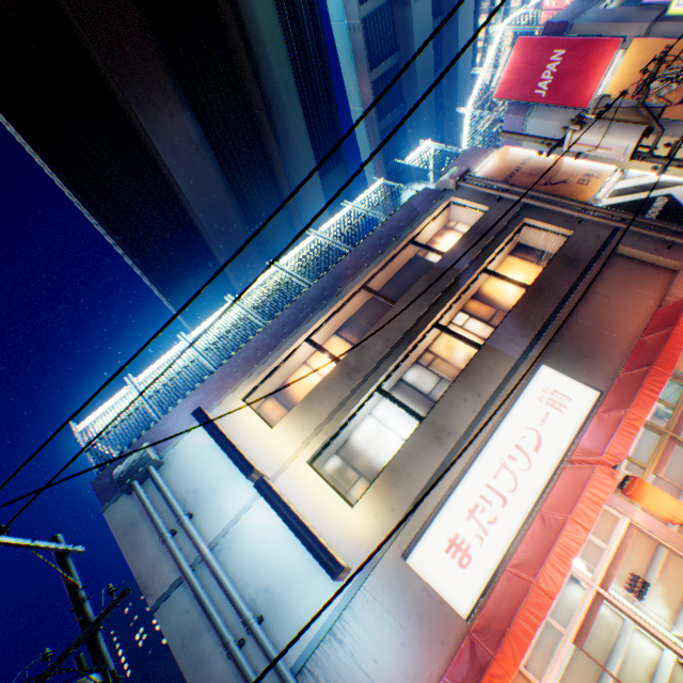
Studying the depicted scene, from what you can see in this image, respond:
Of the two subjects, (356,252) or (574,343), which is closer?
(574,343)

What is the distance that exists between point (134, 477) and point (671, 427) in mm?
12936

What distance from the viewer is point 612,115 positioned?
936cm

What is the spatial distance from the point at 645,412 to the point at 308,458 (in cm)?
739

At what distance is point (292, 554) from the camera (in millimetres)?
7531

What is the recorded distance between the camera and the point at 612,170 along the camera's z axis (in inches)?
496

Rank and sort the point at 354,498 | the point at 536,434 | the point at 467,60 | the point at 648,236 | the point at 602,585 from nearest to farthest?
the point at 602,585
the point at 536,434
the point at 354,498
the point at 648,236
the point at 467,60

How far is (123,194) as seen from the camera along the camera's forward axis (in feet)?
59.6

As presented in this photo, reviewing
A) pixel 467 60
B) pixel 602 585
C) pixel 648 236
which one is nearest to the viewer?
pixel 602 585

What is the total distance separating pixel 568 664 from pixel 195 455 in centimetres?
967

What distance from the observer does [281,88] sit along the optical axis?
1975 cm

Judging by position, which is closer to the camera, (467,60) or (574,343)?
(574,343)

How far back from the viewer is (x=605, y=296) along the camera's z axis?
10125mm

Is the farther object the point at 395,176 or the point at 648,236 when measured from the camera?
the point at 395,176

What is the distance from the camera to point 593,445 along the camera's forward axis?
7.24 metres

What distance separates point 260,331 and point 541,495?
359 inches

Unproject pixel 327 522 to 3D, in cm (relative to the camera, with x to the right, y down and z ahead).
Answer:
(-33, 412, 777)

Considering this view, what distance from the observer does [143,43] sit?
14578mm

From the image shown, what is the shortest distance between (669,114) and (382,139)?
1980 centimetres

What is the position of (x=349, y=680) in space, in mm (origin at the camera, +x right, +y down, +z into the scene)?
(145, 6143, 6191)

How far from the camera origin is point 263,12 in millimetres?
17266

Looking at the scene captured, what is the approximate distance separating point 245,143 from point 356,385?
19165 millimetres

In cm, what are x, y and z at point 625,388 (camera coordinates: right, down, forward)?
(647, 108, 777)
